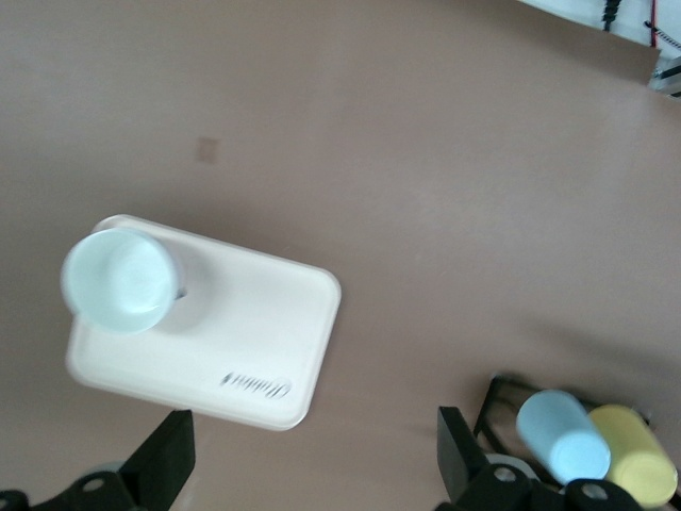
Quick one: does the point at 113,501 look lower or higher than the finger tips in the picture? lower
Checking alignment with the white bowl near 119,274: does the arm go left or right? left
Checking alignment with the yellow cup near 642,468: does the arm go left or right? right
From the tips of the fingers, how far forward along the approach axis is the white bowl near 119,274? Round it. 0.32 m
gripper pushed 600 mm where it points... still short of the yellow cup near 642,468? no
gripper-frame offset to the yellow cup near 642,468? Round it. right 0.32 m, down 0.18 m and forward 0.25 m
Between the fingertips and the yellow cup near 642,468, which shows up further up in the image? the fingertips
